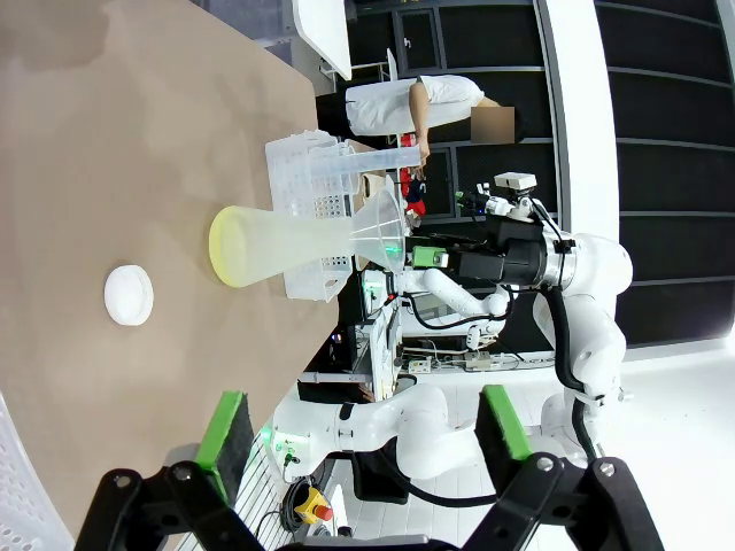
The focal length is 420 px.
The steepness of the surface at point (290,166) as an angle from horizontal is 85 deg.
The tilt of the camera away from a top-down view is 79 deg.
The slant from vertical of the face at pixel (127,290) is 89 deg.
